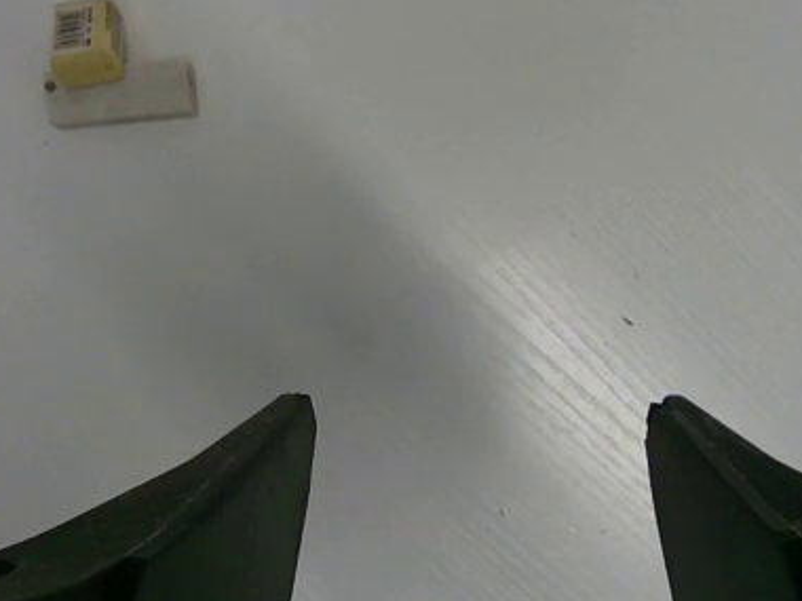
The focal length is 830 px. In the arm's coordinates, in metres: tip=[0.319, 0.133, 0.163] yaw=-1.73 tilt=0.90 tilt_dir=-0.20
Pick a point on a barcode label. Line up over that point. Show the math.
Barcode label: at (72, 22)
Where the gripper would land: (462, 368)
Error right in the image ≈ -0.143 m
Error up in the image ≈ 0.130 m
Image right, in the arm's axes = (cos(yaw), sin(yaw)) = (cos(-1.73), sin(-1.73)) = (-0.159, -0.987)
Image up, in the arm's axes = (-sin(yaw), cos(yaw)) = (0.987, -0.159)
Move = error right * image right + error up * image up = -0.143 * (-0.159, -0.987) + 0.130 * (0.987, -0.159) = (0.151, 0.120) m
New position = tip + move = (0.319, 0.133) + (0.151, 0.120) = (0.470, 0.253) m
Length of the move = sqrt(0.151^2 + 0.120^2) = 0.193 m
Already lined up (within 0.02 m)? 0.193 >= 0.02, so no
